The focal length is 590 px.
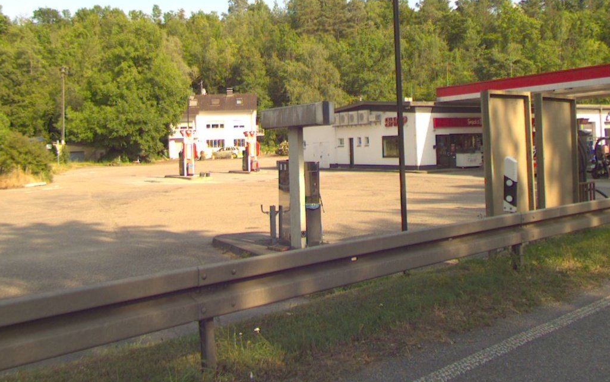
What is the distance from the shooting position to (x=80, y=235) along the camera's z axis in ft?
42.4

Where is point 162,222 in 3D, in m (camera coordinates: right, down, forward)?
(-3.73, 0.78, 15.29)

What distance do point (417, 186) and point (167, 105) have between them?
47.3m

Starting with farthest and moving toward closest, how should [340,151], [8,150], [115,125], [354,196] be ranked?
[115,125] → [340,151] → [8,150] → [354,196]

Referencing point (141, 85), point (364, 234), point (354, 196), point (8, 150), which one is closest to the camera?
point (364, 234)

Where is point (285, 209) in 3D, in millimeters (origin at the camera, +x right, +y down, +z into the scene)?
(-356, 317, 10770)

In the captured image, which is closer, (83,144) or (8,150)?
(8,150)

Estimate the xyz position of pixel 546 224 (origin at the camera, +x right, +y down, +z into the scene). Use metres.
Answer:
(2.56, 0.32, 6.61)

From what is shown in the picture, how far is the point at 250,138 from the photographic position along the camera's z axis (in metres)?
45.3

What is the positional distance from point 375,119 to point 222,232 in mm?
30160

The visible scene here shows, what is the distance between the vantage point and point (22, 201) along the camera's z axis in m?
21.5

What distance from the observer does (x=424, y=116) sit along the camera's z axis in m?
38.5

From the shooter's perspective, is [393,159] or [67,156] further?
[67,156]

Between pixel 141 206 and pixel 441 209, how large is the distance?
9.36 metres

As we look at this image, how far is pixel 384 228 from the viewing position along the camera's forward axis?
13.2m

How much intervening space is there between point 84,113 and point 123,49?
27.7 feet

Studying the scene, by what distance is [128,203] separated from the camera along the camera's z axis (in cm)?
2006

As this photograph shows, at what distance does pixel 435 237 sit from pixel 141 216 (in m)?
8.41

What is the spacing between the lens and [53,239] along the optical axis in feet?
41.0

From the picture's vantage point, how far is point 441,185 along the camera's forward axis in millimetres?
26247

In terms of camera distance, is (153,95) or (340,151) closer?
(340,151)

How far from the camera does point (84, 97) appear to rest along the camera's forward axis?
227 ft

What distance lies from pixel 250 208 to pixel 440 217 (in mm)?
5912
